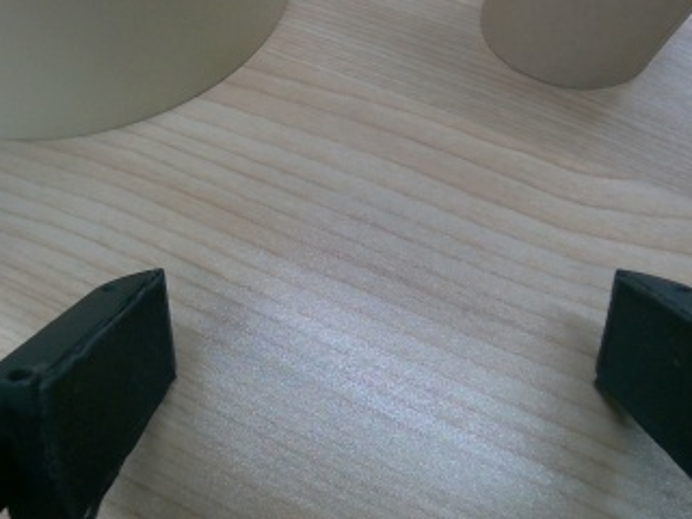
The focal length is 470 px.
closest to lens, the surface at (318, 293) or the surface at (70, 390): the surface at (70, 390)
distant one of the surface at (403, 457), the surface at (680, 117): the surface at (680, 117)
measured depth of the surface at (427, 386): 0.098 m
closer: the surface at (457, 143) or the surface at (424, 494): the surface at (424, 494)
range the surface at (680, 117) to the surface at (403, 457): 0.120 m
